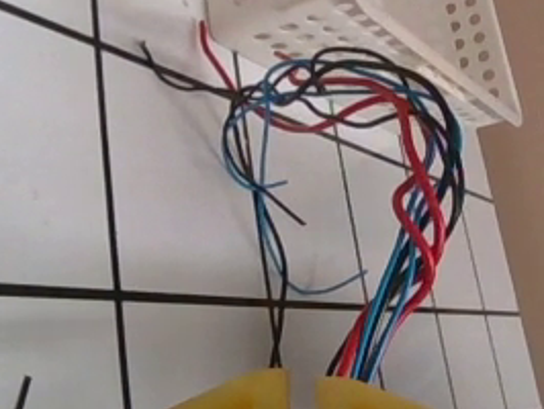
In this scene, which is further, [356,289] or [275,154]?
[356,289]

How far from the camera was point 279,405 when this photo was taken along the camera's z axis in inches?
3.31

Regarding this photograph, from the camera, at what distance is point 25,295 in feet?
0.852

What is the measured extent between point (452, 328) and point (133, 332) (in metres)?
0.320

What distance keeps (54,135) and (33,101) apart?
0.046 feet

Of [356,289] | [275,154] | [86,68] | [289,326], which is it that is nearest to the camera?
[86,68]

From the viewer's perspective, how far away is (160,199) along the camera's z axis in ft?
1.078

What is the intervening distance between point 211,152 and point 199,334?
0.084 meters

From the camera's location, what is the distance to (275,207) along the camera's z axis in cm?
40.3

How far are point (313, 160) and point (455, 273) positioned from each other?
0.196 m

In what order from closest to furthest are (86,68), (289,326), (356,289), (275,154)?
(86,68), (289,326), (275,154), (356,289)

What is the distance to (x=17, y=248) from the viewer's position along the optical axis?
262mm

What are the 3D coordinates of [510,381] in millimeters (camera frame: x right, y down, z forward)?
(183, 135, 633)

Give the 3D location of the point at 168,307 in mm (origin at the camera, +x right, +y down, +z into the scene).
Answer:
(-39, 39, 317)

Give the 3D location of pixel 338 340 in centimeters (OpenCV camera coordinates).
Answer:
(3.4, 6.9, 42.1)

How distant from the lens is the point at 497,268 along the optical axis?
686 millimetres

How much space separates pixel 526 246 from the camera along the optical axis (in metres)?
0.770

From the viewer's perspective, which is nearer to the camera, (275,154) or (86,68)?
(86,68)

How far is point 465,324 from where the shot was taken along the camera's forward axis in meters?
0.585

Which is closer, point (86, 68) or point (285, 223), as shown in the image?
point (86, 68)

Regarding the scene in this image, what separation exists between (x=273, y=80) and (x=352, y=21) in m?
0.062

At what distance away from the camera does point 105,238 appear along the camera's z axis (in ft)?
0.971

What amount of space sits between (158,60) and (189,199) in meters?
0.063
